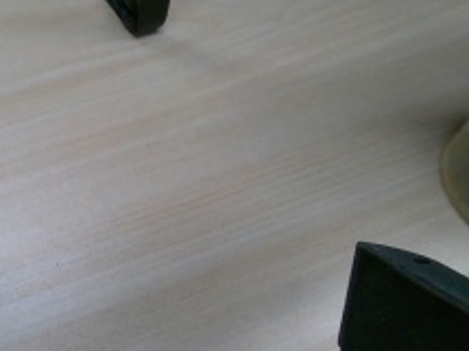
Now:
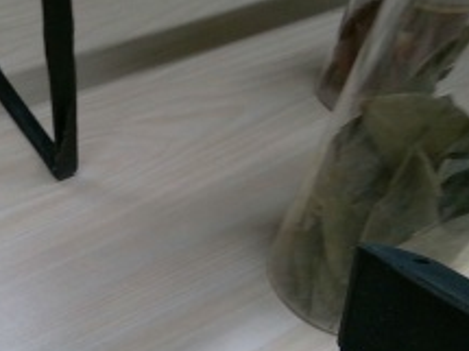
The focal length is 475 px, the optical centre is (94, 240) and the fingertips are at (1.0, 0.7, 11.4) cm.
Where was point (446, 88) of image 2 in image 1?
out of view
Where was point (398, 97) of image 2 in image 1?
out of view
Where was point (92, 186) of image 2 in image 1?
[183, 48]
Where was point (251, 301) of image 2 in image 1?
[421, 221]
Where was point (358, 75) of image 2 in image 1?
out of view
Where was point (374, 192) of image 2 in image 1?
out of view
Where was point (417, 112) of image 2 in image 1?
out of view
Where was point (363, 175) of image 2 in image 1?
out of view
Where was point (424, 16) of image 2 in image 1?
out of view
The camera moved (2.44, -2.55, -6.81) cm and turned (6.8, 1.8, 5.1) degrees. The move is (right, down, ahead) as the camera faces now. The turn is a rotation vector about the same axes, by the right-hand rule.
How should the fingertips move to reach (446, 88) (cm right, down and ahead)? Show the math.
In image 1: out of view, so can't triangulate
Depth by eye ~ 13.0 cm
Right of the camera = (x - centre x) * depth / focal length = (446 - 94) * 13.0 / 475 = 9.6 cm
Down from the camera = (y - centre y) * depth / focal length = (88 - 240) * 13.0 / 475 = -4.2 cm
From the fingertips = (right, down, depth) - fingertips = (9.6, -4.2, 13.0) - (1.0, 0.7, 11.4) = (8.6, -4.9, 1.6) cm
Between the fingers? no
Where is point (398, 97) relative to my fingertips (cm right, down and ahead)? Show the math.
In image 1: out of view, so can't triangulate
Depth by eye ~ 14.1 cm
Right of the camera = (x - centre x) * depth / focal length = (398 - 94) * 14.1 / 475 = 9.0 cm
Down from the camera = (y - centre y) * depth / focal length = (97 - 240) * 14.1 / 475 = -4.2 cm
From the fingertips = (right, down, depth) - fingertips = (9.0, -4.2, 14.1) - (1.0, 0.7, 11.4) = (8.0, -4.9, 2.7) cm
Between the fingers? no
